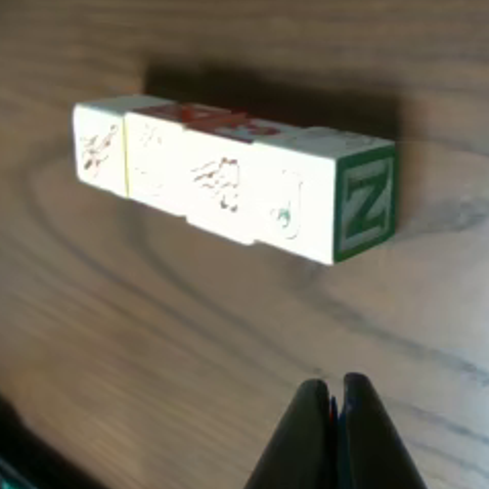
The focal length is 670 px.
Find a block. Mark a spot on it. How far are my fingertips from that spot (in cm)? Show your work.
Where the fingertips would meet: at (322, 433), depth ≈ 9.5 cm
Block: at (326, 170), depth ≈ 16.8 cm
Forward = object depth − fingertip depth = 16.8 − 9.5 = 7.3 cm
Right of the fingertips ≈ 0.1 cm
Down from the fingertips ≈ -3.9 cm
Distance = √(forward² + right² + down²) = √(7.3² + 0.1² + (-3.9)²) = 8.3 cm
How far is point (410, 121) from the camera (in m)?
0.18
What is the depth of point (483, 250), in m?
0.18
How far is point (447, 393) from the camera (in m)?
0.20
